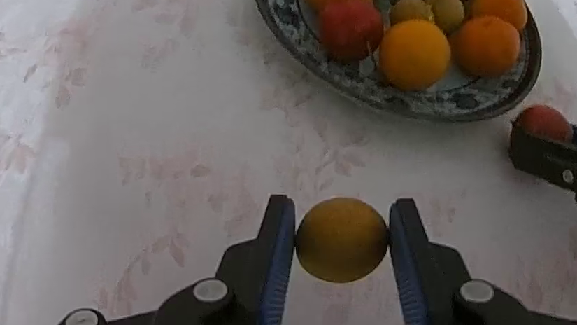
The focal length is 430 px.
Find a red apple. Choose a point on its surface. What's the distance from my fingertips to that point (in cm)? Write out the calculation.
Where the fingertips would meet: at (336, 210), depth ≈ 13.1 cm
Red apple: at (349, 23), depth ≈ 19.5 cm
Forward = object depth - fingertip depth = 19.5 - 13.1 = 6.4 cm
Right of the fingertips ≈ 0.6 cm
Down from the fingertips ≈ -6.9 cm
Straight-line distance = √(forward² + right² + down²) = √(6.4² + 0.6² + (-6.9)²) = 9.4 cm
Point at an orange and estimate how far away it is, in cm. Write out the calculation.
Location: (415, 54)
Opposite edges: (415, 19), (415, 90)
Size in pixels = 90 - 19 = 71 px
Real size ≈ 3.3 cm
Depth = focal length × real size / size in pixels = 430 × 3.3 / 71 = 20.0 cm
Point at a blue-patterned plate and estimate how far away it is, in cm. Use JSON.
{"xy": [458, 99], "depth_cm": 21.3}
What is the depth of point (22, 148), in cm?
15.1
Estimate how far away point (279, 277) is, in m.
0.093
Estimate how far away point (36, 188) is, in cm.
14.4
